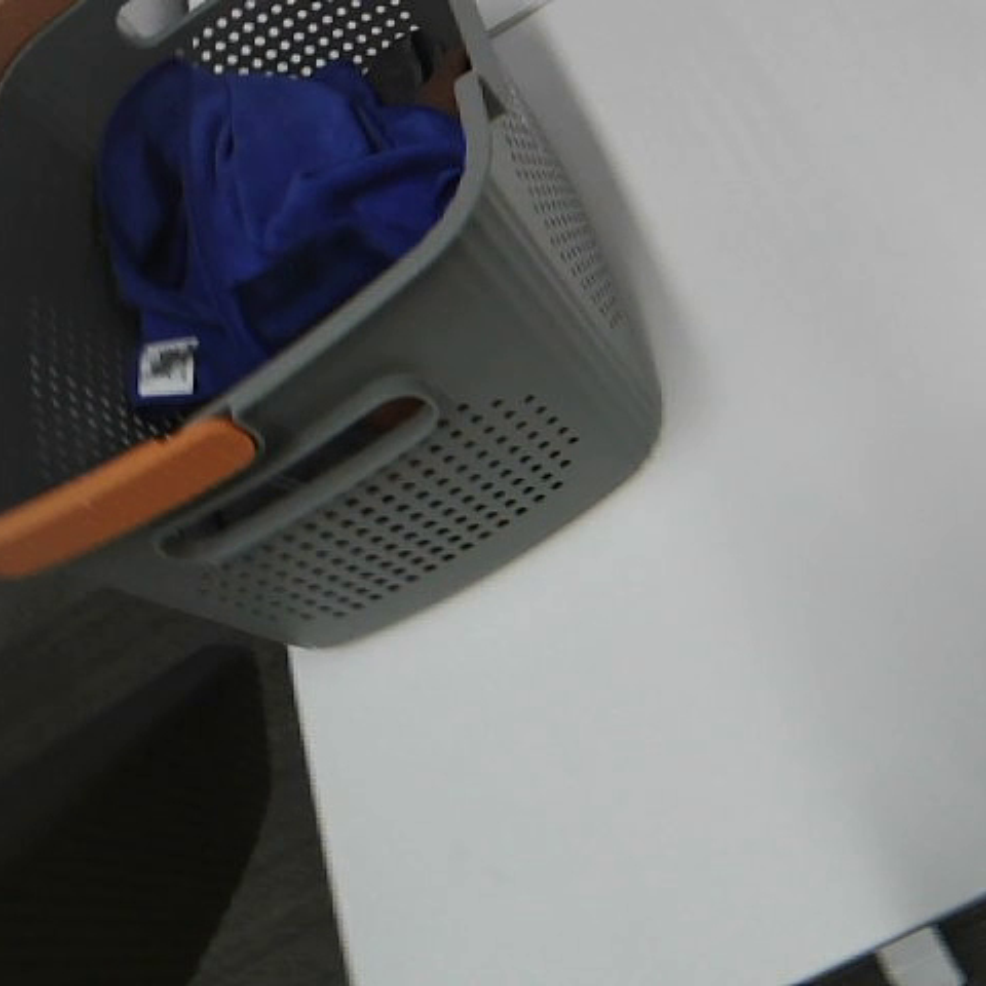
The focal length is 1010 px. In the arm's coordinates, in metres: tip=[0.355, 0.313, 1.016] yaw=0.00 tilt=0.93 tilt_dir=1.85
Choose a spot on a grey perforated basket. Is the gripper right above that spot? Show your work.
Grey perforated basket: pixel (463, 473)
Going straight down, the gripper lands at: (909, 930)
Error right in the picture ≈ -0.152 m
Error up in the picture ≈ 0.167 m
Picture right, in the arm's axes = (cos(yaw), sin(yaw)) = (cos(0.00), sin(0.00)) = (1.000, 0.000)
Picture up, in the arm's axes = (-sin(yaw), cos(yaw)) = (0.000, 1.000)
Move = error right × picture right + error up × picture up = -0.152 × (1.000, 0.000) + 0.167 × (0.000, 1.000) = (-0.152, 0.167) m
Goal = tip + move = (0.355, 0.313) + (-0.152, 0.167) = (0.203, 0.480) m
Distance to move = √((-0.152)² + 0.167²) = 0.226 m
Lined up (within 0.02 m)? 0.226 ≥ 0.02, so no
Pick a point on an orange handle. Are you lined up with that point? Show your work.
Orange handle: pixel (111, 504)
Going straight down, the gripper lands at: (909, 930)
Error right in the picture ≈ -0.231 m
Error up in the picture ≈ 0.121 m
Picture right, in the arm's axes = (cos(yaw), sin(yaw)) = (cos(0.00), sin(0.00)) = (1.000, 0.000)
Picture up, in the arm's axes = (-sin(yaw), cos(yaw)) = (0.000, 1.000)
Move = error right × picture right + error up × picture up = -0.231 × (1.000, 0.000) + 0.121 × (0.000, 1.000) = (-0.231, 0.121) m
Goal = tip + move = (0.355, 0.313) + (-0.231, 0.121) = (0.124, 0.434) m
Distance to move = √((-0.231)² + 0.121²) = 0.261 m
Lined up (within 0.02 m)? 0.261 ≥ 0.02, so no
